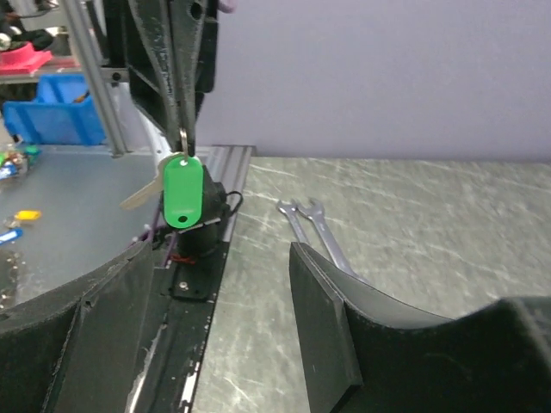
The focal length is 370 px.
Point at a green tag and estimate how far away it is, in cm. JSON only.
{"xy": [182, 172], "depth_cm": 20.7}
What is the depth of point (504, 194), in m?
0.637
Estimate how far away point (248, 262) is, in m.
0.576
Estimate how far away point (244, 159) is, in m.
0.777
